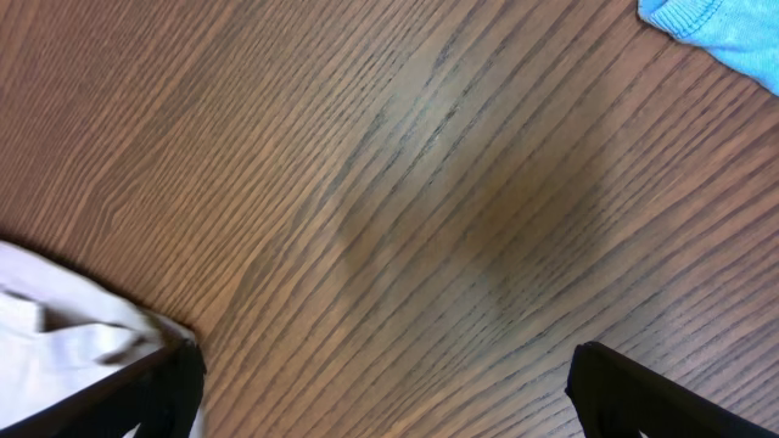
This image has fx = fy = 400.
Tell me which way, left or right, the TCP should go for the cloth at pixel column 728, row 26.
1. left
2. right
2
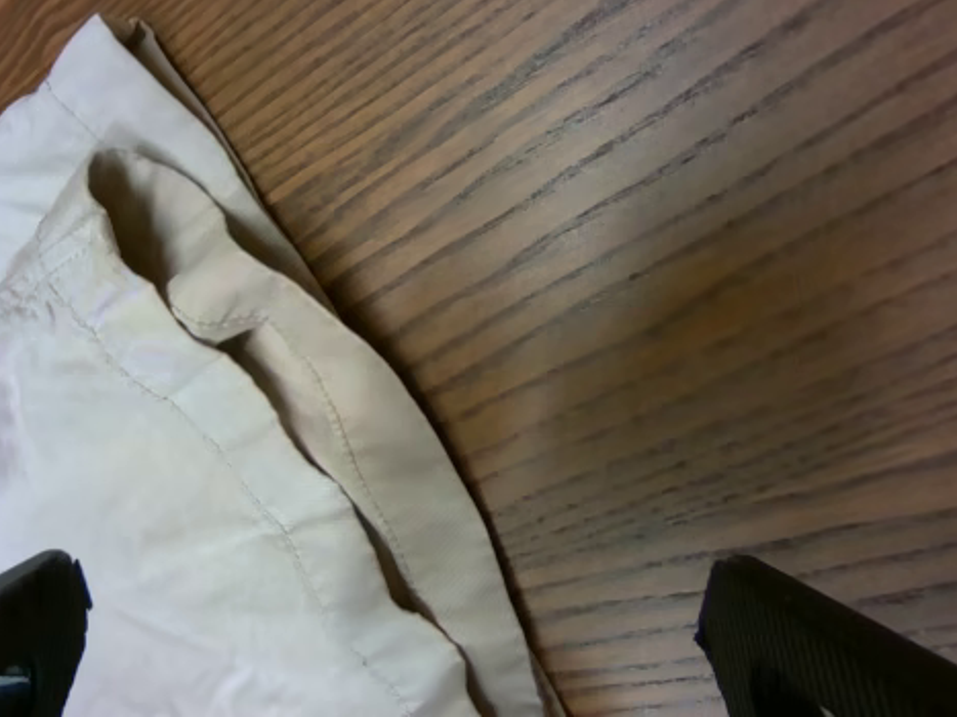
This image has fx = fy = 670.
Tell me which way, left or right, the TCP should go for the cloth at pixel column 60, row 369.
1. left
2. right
1
